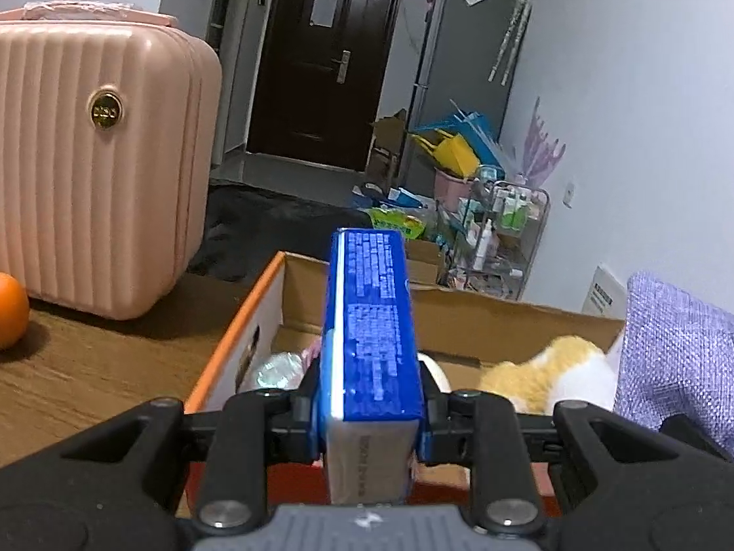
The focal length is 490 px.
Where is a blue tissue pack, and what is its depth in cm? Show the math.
Location: (371, 397)
Edge pixels: (320, 365), (418, 369)
Apparent span = √((418 − 320)² + (369 − 365)²) = 98 px
True span ≈ 2.4 cm
Distance = focal length × true span / apparent span = 490 × 2.4 / 98 = 12.0 cm
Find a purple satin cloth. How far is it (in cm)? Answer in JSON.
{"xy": [691, 358], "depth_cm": 15.9}
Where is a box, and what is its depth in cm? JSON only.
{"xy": [469, 332], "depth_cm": 42.3}
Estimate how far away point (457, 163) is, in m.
2.453
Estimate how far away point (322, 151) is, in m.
4.665
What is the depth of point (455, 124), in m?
2.497
